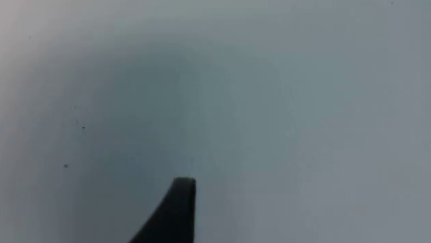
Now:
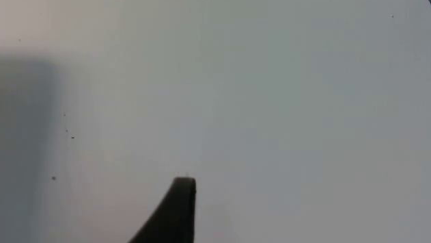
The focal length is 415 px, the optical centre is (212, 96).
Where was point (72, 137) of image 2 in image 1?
[83, 127]
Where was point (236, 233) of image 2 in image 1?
[240, 213]
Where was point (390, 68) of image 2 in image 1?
[389, 53]
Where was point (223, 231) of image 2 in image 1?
[227, 212]
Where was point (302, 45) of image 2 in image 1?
[302, 34]
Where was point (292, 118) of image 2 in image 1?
[293, 104]
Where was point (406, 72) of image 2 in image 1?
[406, 57]
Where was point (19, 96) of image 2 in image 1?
[31, 90]
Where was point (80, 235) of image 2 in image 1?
[92, 218]
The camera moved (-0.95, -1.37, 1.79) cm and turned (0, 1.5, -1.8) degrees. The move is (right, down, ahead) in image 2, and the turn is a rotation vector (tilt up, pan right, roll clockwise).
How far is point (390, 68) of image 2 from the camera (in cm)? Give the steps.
In image 1: (389, 53)
Lens distortion: small
With the camera's turn undone = (389, 53) rotated by (0, -1.5, 1.8) degrees = (378, 59)
Shift in x = 378 - 390 = -12 px
Pixels from centre = 378 - 212 = 166 px
Depth = (focal length * move right - pixels from centre * move ahead) / shift = (415 * (-0.95) - 166 * 1.79) / (-12) = (-394.25 - 297.14) / (-12) = -691.39 / (-12) = 57.6 cm
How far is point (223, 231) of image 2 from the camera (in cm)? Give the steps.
In image 1: (227, 212)
Lens distortion: small
With the camera's turn undone = (227, 212) rotated by (0, -1.5, 1.8) degrees = (212, 212)
Shift in y = 212 - 231 = -19 px
Pixels from centre = 212 - 96 = 116 px
Depth = (focal length * move down - pixels from centre * move ahead) / shift = (415 * (-1.37) - 116 * 1.79) / (-19) = (-568.55 - 207.64) / (-19) = -776.19 / (-19) = 40.9 cm
